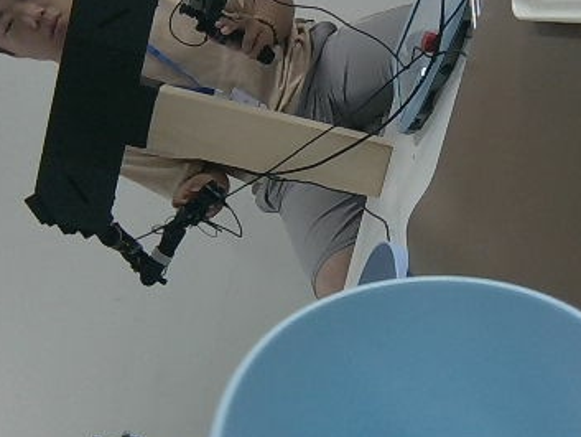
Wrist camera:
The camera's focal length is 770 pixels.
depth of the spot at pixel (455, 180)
It's 62.1 centimetres away.
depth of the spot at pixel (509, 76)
It's 54.8 centimetres away.
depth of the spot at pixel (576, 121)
It's 43.3 centimetres away.
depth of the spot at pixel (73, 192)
It's 125.9 centimetres away.
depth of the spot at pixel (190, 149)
It's 126.5 centimetres away.
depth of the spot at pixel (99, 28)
It's 119.6 centimetres away.
